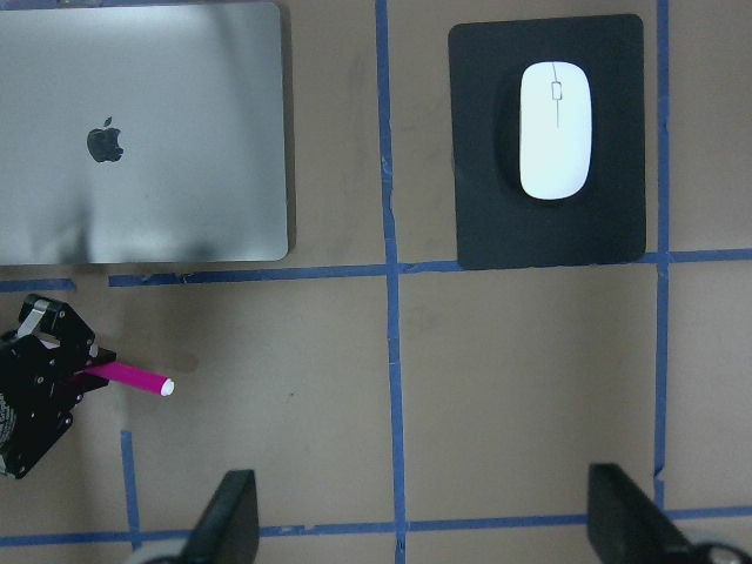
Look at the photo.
From the camera, how far is the mouse? Reply in plain English.
Answer: Approximately 443 millimeters.
Work out how far left or right the mouse is from the claw. Reply in plain English.
Answer: Roughly 130 millimeters to the right.
